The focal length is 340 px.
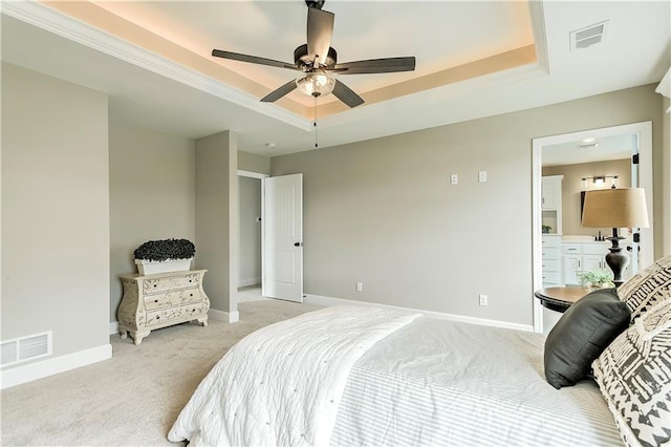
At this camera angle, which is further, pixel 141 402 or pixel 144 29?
pixel 144 29

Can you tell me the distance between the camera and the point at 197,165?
4.58 meters

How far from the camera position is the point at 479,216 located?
3.83 m

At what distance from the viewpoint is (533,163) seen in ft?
11.5

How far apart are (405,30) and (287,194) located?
10.5 ft

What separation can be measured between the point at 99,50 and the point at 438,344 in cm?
287

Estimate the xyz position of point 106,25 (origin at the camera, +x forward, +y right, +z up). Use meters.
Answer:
(2.46, -1.68, 1.45)

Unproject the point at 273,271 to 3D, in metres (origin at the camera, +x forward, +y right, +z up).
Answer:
(5.62, -1.05, -0.80)

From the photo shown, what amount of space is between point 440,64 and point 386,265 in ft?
8.17

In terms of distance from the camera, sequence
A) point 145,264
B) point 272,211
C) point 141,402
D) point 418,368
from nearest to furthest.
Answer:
point 418,368
point 141,402
point 145,264
point 272,211

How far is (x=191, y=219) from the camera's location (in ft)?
15.0

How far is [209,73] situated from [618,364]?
3.47 meters

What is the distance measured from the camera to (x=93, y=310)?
2979mm

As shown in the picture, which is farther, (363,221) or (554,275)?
(554,275)

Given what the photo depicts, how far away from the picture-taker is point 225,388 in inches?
63.2

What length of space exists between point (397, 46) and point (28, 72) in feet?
9.83

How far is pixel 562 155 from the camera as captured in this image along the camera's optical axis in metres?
5.61

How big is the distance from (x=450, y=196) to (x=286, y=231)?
264 centimetres

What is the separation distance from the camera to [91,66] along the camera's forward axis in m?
2.55

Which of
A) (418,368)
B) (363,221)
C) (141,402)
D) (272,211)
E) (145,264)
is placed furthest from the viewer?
(272,211)

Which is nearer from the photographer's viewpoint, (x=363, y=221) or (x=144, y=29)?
(x=144, y=29)

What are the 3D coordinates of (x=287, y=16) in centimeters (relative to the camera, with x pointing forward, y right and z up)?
(253, -36, 156)

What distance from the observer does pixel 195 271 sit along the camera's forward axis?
3.96 m
